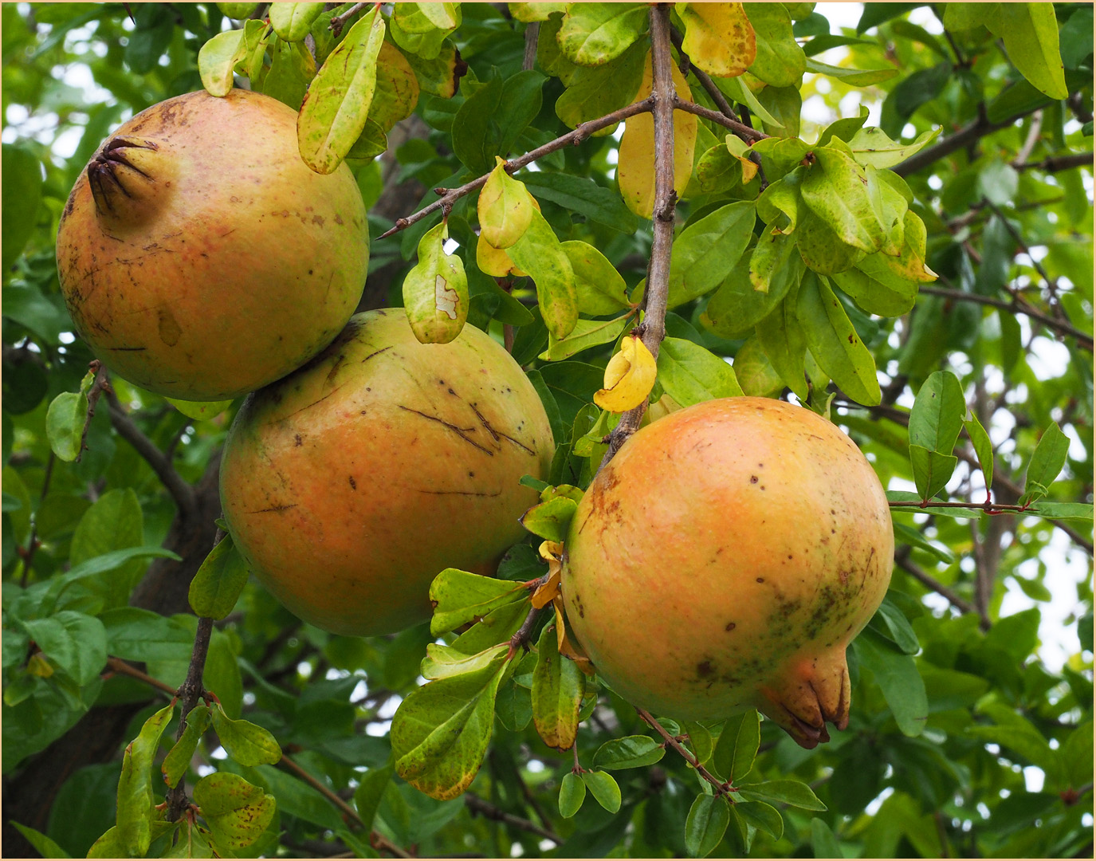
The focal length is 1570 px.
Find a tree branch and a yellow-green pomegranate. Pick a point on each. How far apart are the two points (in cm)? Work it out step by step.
Tree branch: pixel (522, 161), depth ≈ 44.3 cm
Yellow-green pomegranate: pixel (730, 565), depth ≈ 40.2 cm
Gap across the image ≈ 12.3 cm
Depth gap = 44.3 - 40.2 = 4.1 cm
Straight-line distance = √(gap across the image² + depth gap²) = √(12.3² + 4.1²) = 13.0 cm
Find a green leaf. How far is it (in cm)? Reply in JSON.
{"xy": [341, 96], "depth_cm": 45.6}
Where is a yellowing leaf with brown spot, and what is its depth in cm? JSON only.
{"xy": [643, 148], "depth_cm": 52.2}
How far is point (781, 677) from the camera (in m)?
0.418
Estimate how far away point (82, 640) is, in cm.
63.7
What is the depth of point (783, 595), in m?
0.403
